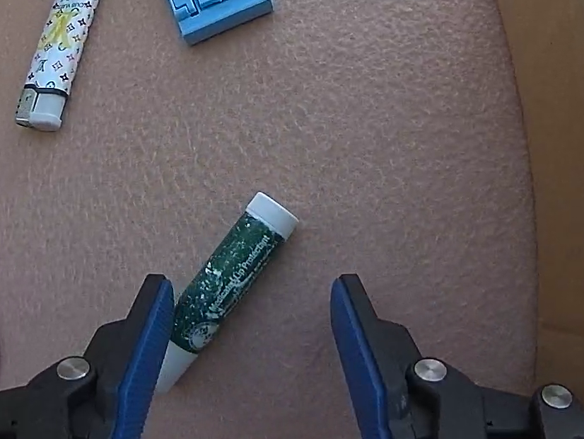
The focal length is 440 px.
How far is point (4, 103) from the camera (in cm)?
17.4
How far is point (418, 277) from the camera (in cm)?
12.5
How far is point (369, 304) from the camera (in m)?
0.101
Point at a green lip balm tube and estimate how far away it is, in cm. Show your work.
Location: (266, 224)
Opposite edges: (193, 279), (232, 308)
Apparent size = √((232 - 193)² + (308 - 279)²) = 49 px
True size ≈ 1.5 cm
Depth = focal length · true size / apparent size = 440 · 1.5 / 49 = 13.5 cm
